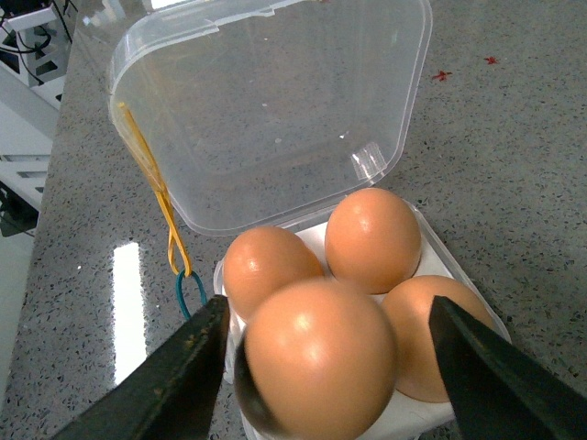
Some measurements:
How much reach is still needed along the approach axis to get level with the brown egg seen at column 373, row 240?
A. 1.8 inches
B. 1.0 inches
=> A
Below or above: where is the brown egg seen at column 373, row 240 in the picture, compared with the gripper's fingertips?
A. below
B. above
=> B
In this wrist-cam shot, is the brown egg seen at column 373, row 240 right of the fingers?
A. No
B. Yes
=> B
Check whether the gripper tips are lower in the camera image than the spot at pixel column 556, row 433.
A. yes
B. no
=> B
